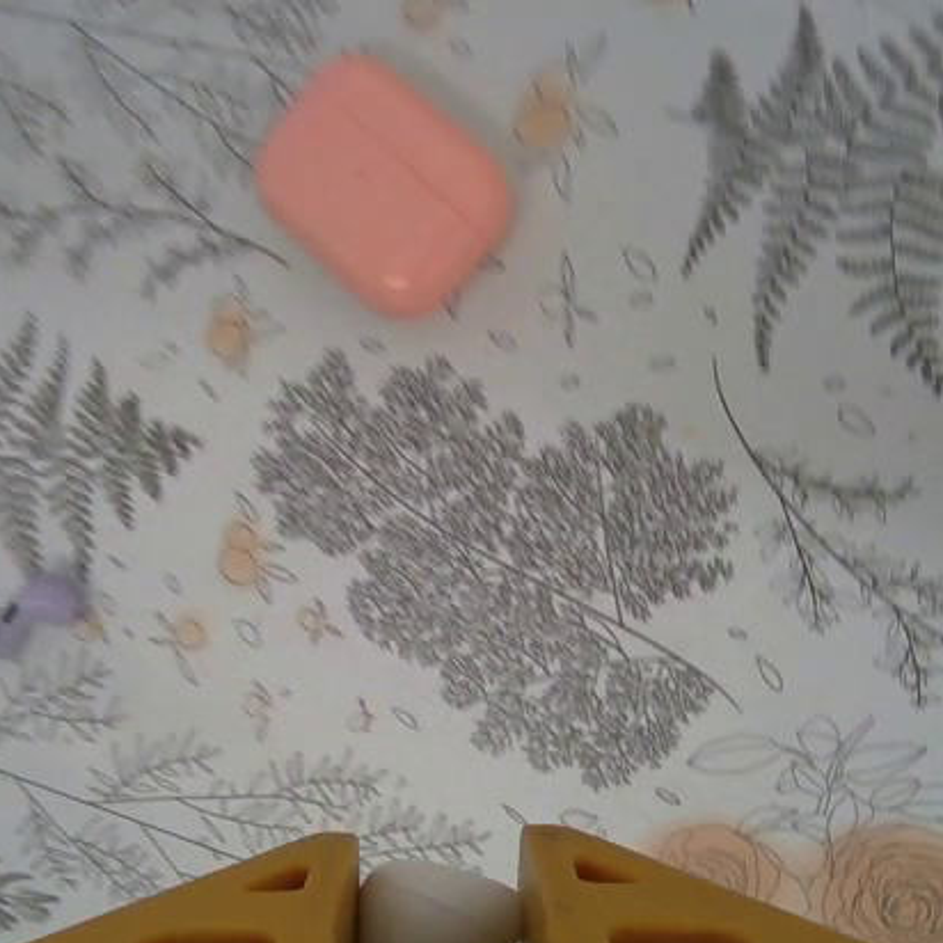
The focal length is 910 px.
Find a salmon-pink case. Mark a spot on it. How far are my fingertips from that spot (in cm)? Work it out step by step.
Where the fingertips would meet: at (440, 876), depth ≈ 9.4 cm
Salmon-pink case: at (374, 177), depth ≈ 20.3 cm
Ahead = object depth - fingertip depth = 20.3 - 9.4 = 10.9 cm
Right of the fingertips ≈ -1.4 cm
Down from the fingertips ≈ -11.8 cm
Total distance = sqrt(ahead^2 + right^2 + down^2) = sqrt(10.9^2 + (-1.4)^2 + (-11.8)^2) = 16.1 cm
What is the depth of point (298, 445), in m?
0.234
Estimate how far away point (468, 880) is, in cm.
9.3
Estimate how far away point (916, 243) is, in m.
0.192
